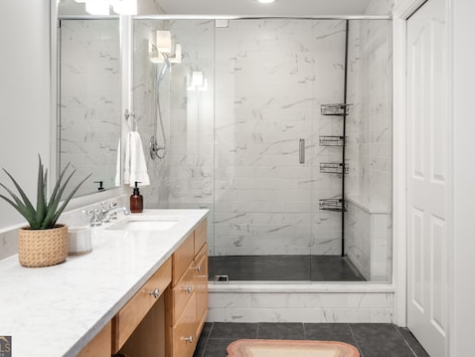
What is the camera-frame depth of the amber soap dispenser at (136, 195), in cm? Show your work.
Opposite edges: (136, 182), (136, 213)
Real size parallel to the image plane ≈ 19.6 cm
Size in the image = 213 − 182 = 31 px
Focal length ≈ 410 px
Distance = focal length × real size / size in the image = 410 × 19.6 / 31 = 259.2 cm
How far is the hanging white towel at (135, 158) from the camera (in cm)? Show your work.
Opposite edges: (133, 131), (137, 185)
Real size parallel to the image plane ≈ 34.8 cm
Size in the image = √((137 − 133)² + (185 − 131)²) = 54 px
Distance = focal length × real size / size in the image = 410 × 34.8 / 54 = 264.2 cm
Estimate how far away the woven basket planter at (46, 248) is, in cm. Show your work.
Opposite edges: (17, 246), (68, 246)
Real size parallel to the image plane ≈ 16.6 cm
Size in the image = 68 − 17 = 51 px
Distance = focal length × real size / size in the image = 410 × 16.6 / 51 = 133.5 cm
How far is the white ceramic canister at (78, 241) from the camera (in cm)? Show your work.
Opposite edges: (79, 226), (79, 255)
Real size parallel to the image plane ≈ 10.5 cm
Size in the image = 255 − 226 = 29 px
Distance = focal length × real size / size in the image = 410 × 10.5 / 29 = 148.4 cm
